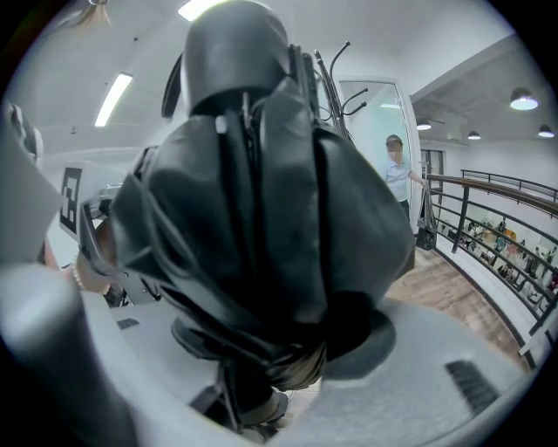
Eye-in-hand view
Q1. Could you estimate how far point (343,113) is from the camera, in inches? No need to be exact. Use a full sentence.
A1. Relative to the camera, point (343,113) sits at a depth of 17 inches.

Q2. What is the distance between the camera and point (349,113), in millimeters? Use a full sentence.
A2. The camera sees point (349,113) at a depth of 419 millimeters.

